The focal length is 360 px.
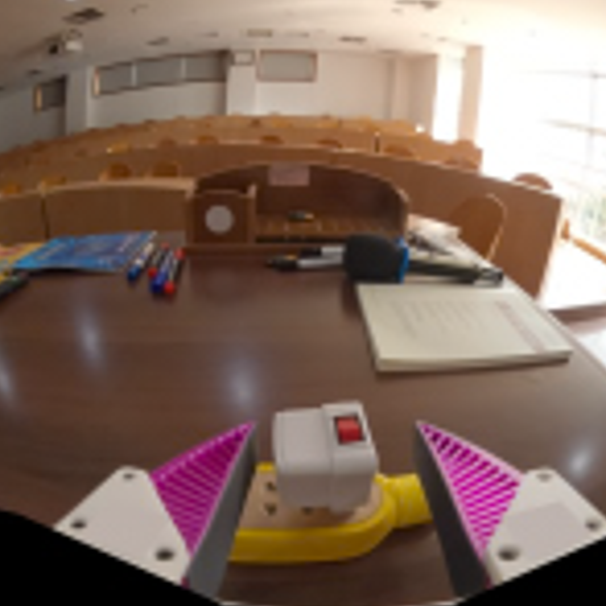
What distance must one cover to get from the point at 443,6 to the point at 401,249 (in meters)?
3.689

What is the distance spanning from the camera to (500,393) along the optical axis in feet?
1.039

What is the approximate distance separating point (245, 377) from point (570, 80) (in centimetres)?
530.5

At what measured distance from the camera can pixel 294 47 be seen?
217.65 inches

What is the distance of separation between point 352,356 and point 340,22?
4.998 m

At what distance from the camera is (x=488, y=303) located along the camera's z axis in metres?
0.457

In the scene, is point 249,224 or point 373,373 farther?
point 249,224

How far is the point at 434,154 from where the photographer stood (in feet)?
11.128

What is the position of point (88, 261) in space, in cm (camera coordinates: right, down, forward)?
(-39.5, -7.1, 57.1)

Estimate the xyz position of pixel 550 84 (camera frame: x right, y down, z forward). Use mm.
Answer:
(3343, -3038, 3381)

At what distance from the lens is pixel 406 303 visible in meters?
0.456

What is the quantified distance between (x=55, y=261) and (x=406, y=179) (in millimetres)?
2349

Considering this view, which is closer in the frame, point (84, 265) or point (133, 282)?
point (133, 282)

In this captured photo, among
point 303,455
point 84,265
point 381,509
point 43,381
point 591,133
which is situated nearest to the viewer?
point 303,455

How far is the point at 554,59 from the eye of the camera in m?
3.084

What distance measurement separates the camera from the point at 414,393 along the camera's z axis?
12.77 inches

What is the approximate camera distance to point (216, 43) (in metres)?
4.879

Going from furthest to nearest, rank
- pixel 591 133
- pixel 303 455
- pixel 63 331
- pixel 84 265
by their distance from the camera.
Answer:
pixel 591 133, pixel 84 265, pixel 63 331, pixel 303 455

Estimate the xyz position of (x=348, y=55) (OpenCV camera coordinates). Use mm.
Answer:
(768, -4818, 5795)

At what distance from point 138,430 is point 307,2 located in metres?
4.175

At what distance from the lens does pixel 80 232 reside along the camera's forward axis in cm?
233.2

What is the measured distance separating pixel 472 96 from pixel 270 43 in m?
3.603

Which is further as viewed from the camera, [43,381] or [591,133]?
[591,133]
